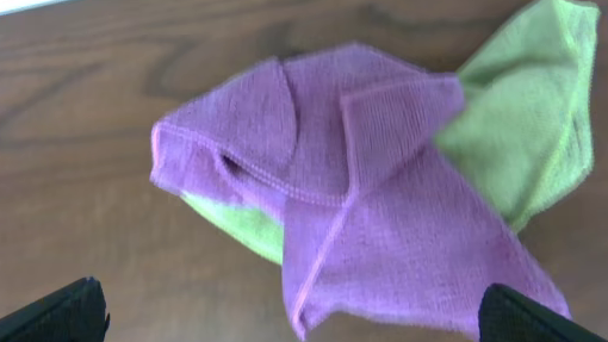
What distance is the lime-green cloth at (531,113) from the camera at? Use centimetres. It's roughly 22.2 cm from the lens.
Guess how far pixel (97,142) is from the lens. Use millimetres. Close to 273 mm.
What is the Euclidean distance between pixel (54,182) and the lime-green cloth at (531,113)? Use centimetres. Estimated: 31.3 cm.
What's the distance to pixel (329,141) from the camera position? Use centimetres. The camera is 22.1 cm from pixel (329,141).
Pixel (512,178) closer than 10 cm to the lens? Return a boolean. False
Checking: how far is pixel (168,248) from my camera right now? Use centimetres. The depth is 25.4 cm.
